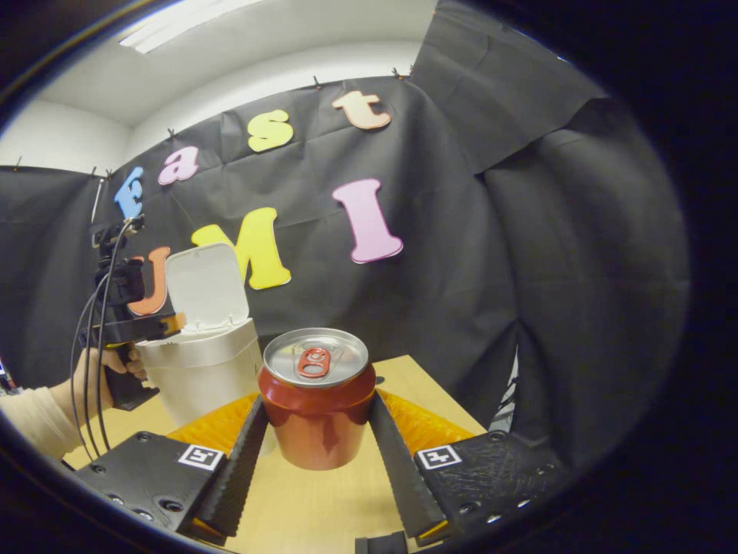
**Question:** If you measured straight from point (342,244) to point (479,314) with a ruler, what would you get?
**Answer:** 0.533 metres

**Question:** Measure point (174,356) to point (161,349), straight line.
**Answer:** 0.028 metres

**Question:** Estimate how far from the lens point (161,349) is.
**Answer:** 0.263 metres

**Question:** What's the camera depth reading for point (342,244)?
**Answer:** 0.776 metres

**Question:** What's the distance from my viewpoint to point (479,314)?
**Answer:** 0.773 metres

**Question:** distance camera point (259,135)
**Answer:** 0.796 metres

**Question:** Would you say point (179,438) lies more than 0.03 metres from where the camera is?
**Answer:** yes

